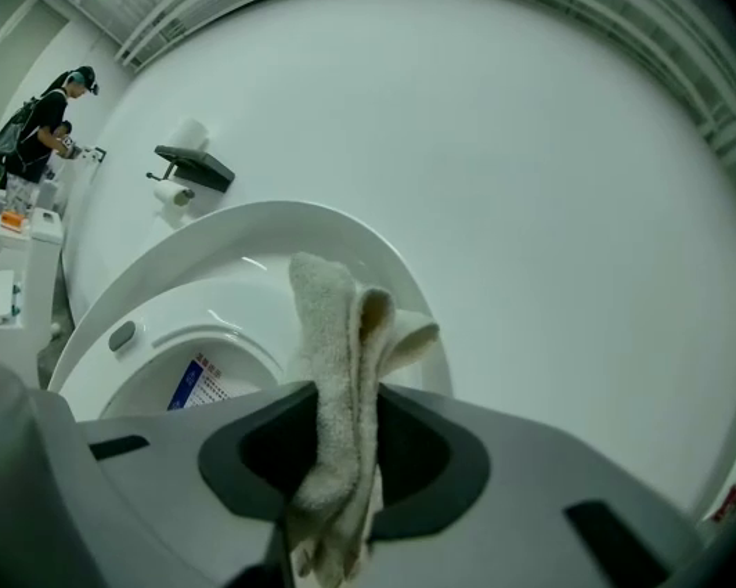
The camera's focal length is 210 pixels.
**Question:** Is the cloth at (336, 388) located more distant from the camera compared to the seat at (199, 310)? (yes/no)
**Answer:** no

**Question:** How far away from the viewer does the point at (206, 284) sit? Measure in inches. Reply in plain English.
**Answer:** In this image, the depth of the point at (206, 284) is roughly 5.7 in.

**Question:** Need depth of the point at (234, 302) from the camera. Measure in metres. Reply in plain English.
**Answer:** The distance between the lens and the point at (234, 302) is 0.141 m.

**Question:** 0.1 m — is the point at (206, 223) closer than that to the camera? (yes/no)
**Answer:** no

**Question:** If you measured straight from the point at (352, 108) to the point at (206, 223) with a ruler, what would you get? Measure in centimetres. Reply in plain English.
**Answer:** A straight line from the point at (352, 108) to the point at (206, 223) would be 38.8 cm long.

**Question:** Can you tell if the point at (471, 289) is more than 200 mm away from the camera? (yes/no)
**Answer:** yes

